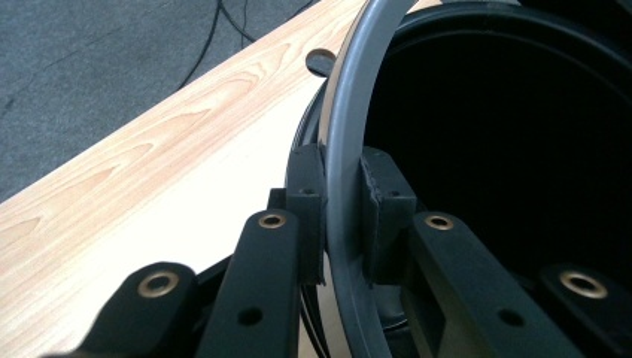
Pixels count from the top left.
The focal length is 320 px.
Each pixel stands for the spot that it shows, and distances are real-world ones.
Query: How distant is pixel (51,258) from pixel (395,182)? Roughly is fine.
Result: 42 centimeters
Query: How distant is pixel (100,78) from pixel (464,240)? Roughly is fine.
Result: 129 centimeters
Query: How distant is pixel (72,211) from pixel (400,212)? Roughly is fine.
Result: 42 centimeters
